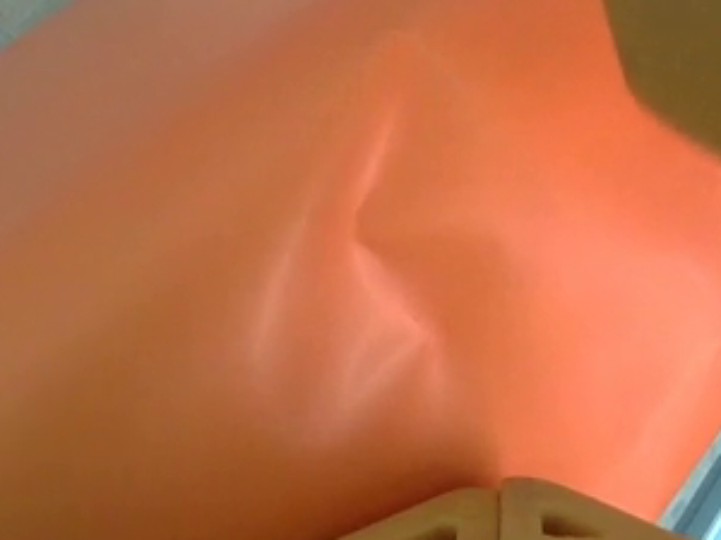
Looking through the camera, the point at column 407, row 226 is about 8.4 cm away.
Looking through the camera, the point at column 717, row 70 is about 5.8 cm away.
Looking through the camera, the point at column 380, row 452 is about 8.7 cm away.
